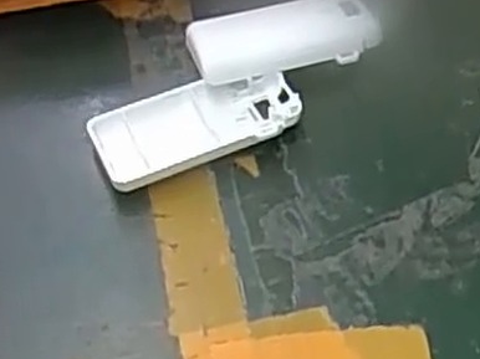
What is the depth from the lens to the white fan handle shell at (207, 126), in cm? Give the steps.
Opposite edges: (97, 159), (292, 88)
Real size parallel to the image plane: about 9.8 cm
Size in the image = sqrt((292 - 97)^2 + (159 - 88)^2) = 208 px
Focal length: about 910 px
Depth = focal length * real size / size in the image = 910 * 9.8 / 208 = 42.9 cm
